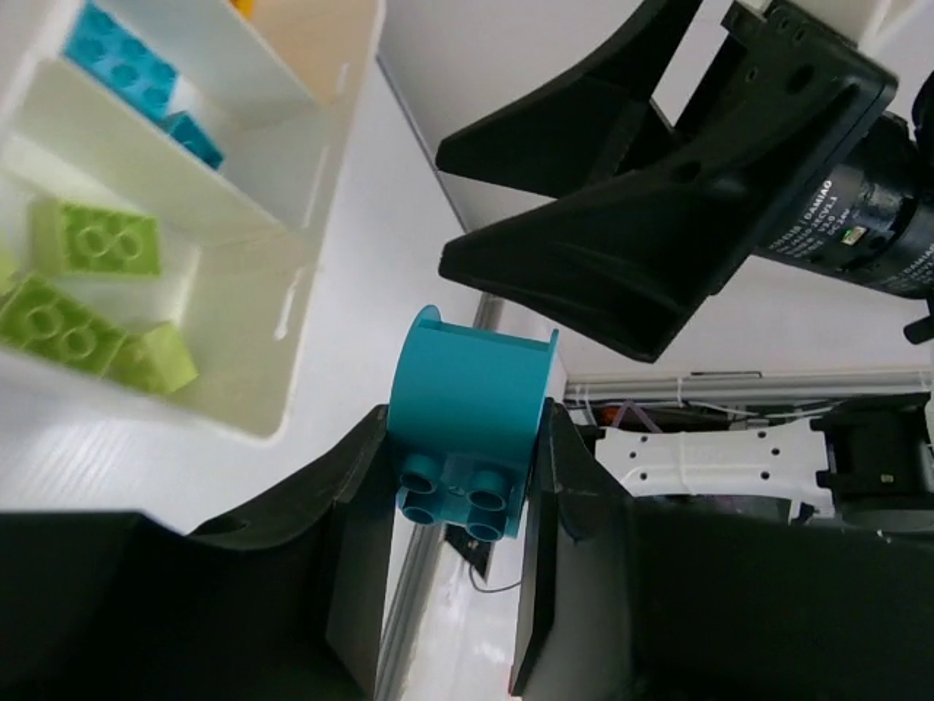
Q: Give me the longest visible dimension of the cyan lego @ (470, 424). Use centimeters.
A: 4.5 centimetres.
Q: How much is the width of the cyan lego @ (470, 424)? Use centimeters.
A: 3.1 centimetres.
